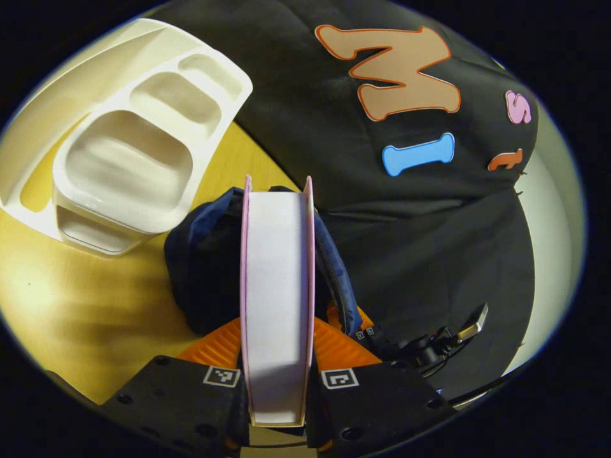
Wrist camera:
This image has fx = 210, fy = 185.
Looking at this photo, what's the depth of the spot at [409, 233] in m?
Depth: 0.846 m.

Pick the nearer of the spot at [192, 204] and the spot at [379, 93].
I'd say the spot at [192, 204].

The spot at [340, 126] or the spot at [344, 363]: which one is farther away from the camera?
It's the spot at [340, 126].

